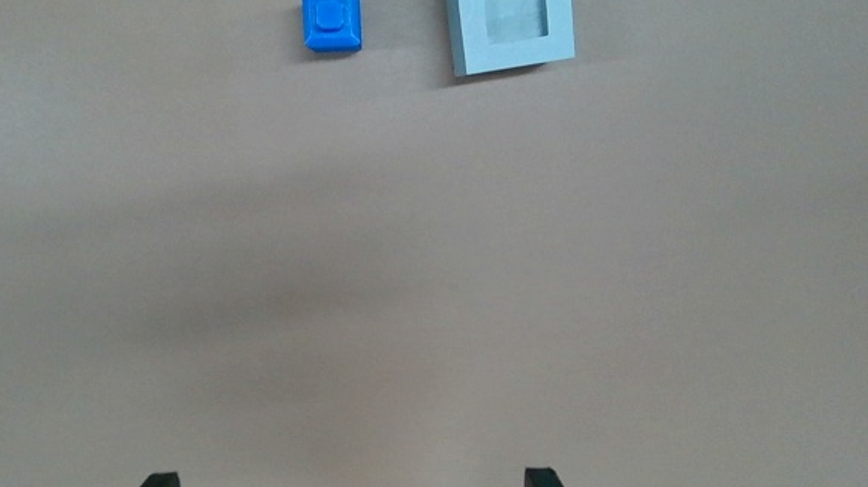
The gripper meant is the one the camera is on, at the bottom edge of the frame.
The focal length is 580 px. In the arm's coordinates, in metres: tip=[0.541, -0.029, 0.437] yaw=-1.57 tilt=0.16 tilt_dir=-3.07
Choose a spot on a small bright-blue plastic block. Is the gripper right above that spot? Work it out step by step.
Small bright-blue plastic block: at (330, 8)
Going straight down, the gripper lands at: (381, 194)
Offset right in the image ≈ -0.035 m
Offset up in the image ≈ 0.165 m
Image right, in the arm's axes = (cos(yaw), sin(yaw)) = (cos(-1.57), sin(-1.57)) = (0.001, -1.000)
Image up, in the arm's axes = (-sin(yaw), cos(yaw)) = (1.000, 0.001)
Move = offset right × image right + offset up × image up = -0.035 × (0.001, -1.000) + 0.165 × (1.000, 0.001) = (0.165, 0.035) m
New position = tip + move = (0.541, -0.029) + (0.165, 0.035) = (0.706, 0.006) m
Length of the move = √(0.165² + 0.035²) = 0.169 m
Lined up (within 0.02 m)? 0.169 ≥ 0.02, so no
